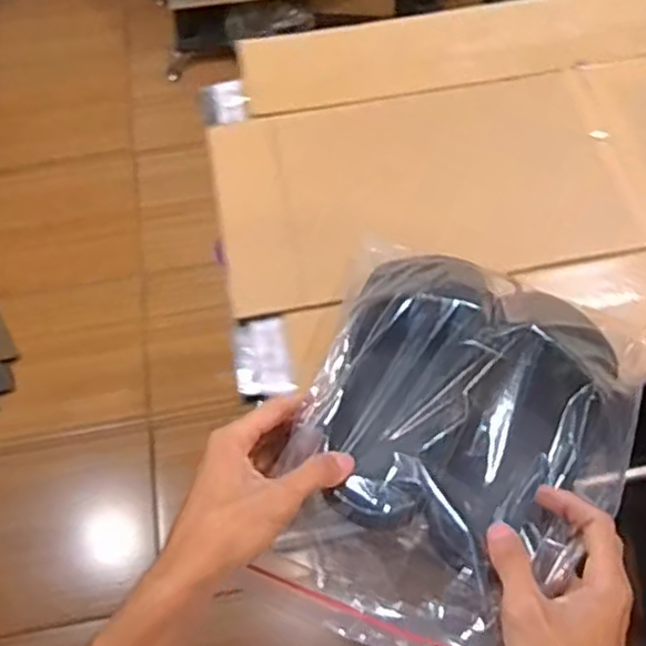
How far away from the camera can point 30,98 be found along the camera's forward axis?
7.018ft

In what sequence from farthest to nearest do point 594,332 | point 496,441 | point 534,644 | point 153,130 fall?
point 153,130
point 594,332
point 496,441
point 534,644

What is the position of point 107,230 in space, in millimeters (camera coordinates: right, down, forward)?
(-554, -239, 1917)

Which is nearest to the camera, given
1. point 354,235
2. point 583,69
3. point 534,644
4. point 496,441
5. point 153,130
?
point 534,644

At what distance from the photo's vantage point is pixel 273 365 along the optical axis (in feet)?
2.248

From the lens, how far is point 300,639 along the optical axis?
4.800ft

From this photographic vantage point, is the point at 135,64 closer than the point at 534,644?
No

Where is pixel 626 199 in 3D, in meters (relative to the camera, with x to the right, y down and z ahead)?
(0.317, -0.129, 0.756)

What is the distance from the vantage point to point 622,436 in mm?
551

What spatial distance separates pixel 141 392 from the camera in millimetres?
1725

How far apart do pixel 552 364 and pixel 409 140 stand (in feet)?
1.094

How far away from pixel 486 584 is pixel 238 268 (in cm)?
38.3

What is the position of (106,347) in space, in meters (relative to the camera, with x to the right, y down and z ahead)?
(-0.510, 0.058, 1.767)

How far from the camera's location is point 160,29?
2.179m

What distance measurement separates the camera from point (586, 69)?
0.826 m

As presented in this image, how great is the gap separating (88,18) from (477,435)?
84.10 inches

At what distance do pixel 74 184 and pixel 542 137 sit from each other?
57.22 inches

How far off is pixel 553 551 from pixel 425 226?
369 millimetres

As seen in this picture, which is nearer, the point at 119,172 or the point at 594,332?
the point at 594,332

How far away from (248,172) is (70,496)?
110.6 centimetres

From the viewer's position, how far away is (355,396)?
1.730ft

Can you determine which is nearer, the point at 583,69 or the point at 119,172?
the point at 583,69

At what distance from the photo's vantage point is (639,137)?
30.55 inches
